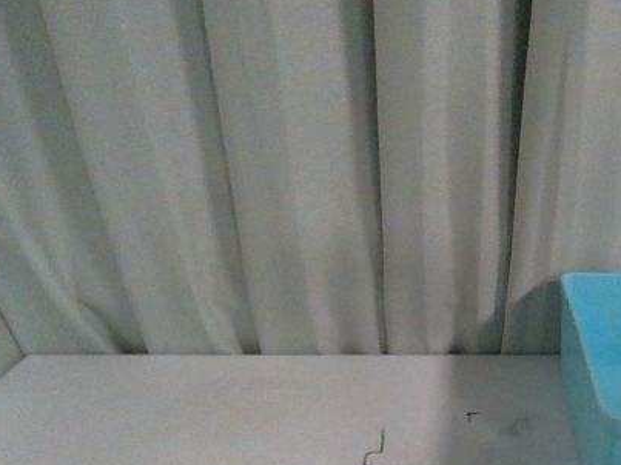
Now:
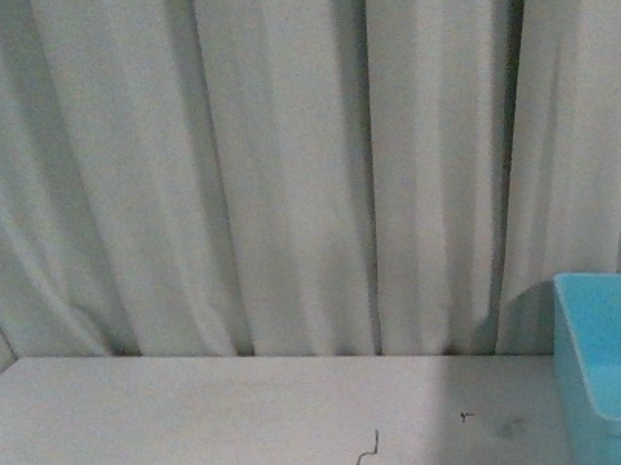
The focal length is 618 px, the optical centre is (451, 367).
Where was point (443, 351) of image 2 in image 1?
[448, 350]
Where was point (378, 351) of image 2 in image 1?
[384, 350]
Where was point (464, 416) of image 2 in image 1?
[470, 415]
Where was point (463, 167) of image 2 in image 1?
[469, 165]
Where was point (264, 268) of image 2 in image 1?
[270, 267]
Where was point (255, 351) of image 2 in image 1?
[260, 350]
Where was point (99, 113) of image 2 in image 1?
[107, 111]
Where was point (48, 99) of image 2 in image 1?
[57, 97]
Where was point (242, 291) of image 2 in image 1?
[249, 290]
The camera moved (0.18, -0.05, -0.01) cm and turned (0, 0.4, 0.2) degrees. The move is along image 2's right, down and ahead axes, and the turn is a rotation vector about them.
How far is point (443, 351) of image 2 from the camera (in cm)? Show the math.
In image 1: (448, 350)
Lens distortion: small
With the camera's turn undone = (448, 350) rotated by (0, -0.4, -0.2) degrees = (444, 350)
Parallax in x = 444 − 443 = 1 px, too small to triangulate
Depth ≈ 65.9 cm
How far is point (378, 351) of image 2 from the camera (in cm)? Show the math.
In image 1: (384, 350)
Lens distortion: small
With the camera's turn undone = (384, 350) rotated by (0, -0.4, -0.2) degrees = (380, 350)
Parallax in x = 380 − 378 = 2 px, too small to triangulate
Depth ≈ 65.8 cm
